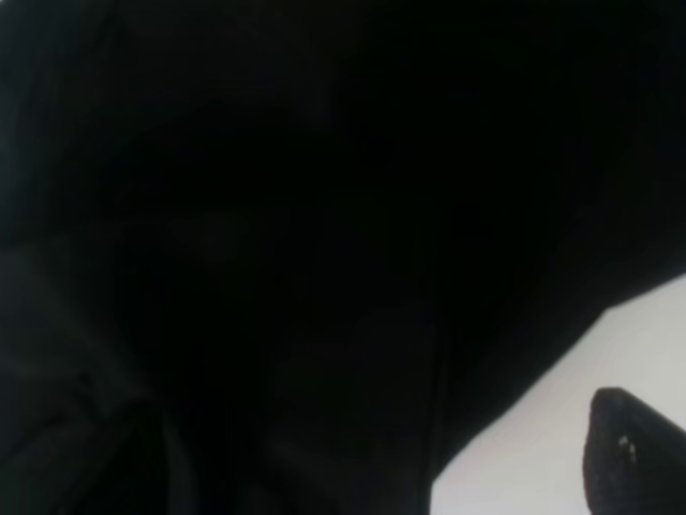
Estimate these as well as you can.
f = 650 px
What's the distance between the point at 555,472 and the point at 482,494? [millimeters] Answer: about 26 mm
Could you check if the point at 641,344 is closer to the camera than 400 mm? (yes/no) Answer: yes
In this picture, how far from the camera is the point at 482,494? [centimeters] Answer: about 22.3 cm
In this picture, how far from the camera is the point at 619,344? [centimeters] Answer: about 20.9 cm
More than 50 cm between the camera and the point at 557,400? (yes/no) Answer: no
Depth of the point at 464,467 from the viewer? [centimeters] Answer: about 21.7 cm
